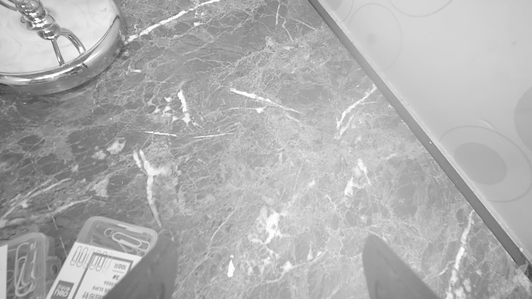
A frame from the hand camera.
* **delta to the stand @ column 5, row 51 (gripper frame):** Left by 251mm; up by 37mm; forward by 160mm.
